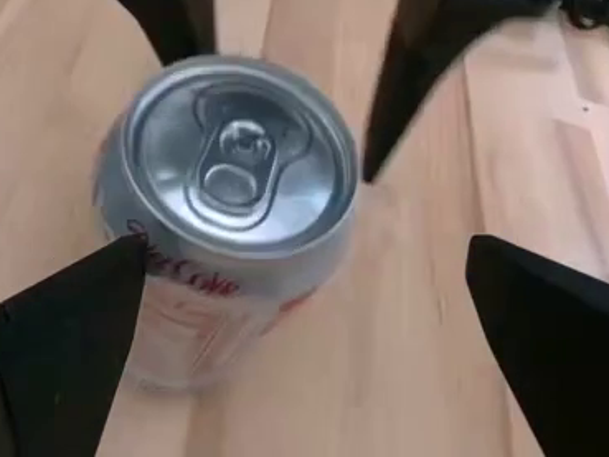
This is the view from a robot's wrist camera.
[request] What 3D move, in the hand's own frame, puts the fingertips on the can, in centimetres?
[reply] left 1.8 cm, up 1.2 cm, forward 1.3 cm
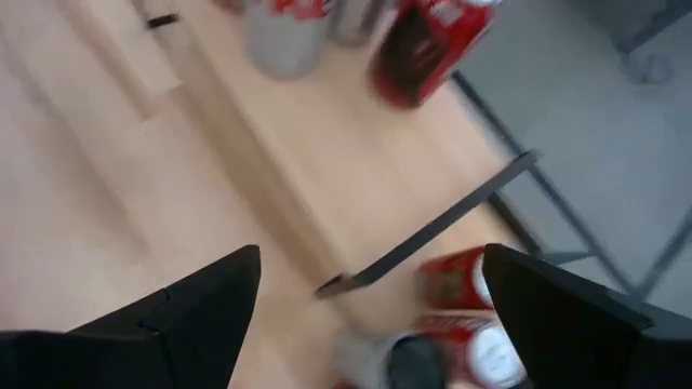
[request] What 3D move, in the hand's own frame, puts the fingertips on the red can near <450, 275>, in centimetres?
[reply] right 9.7 cm, down 14.6 cm, forward 21.3 cm
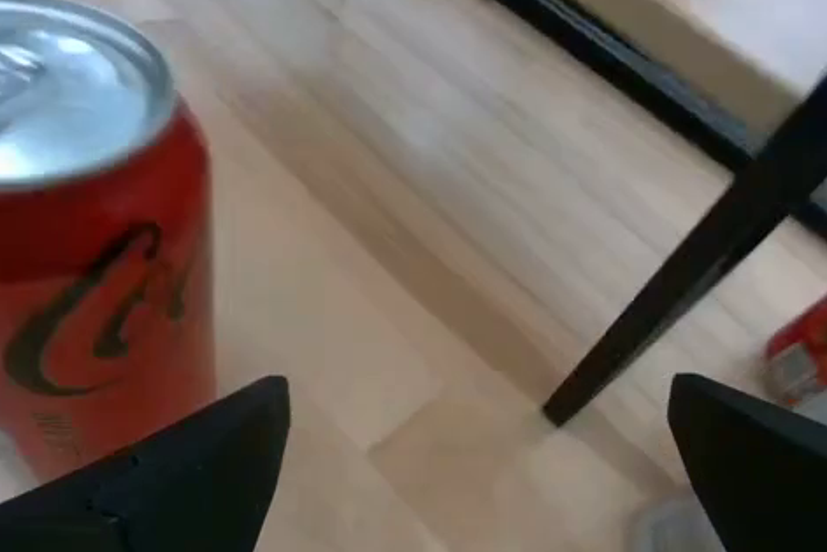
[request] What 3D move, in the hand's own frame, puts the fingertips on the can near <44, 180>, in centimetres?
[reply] left 6.5 cm, up 4.3 cm, back 1.6 cm
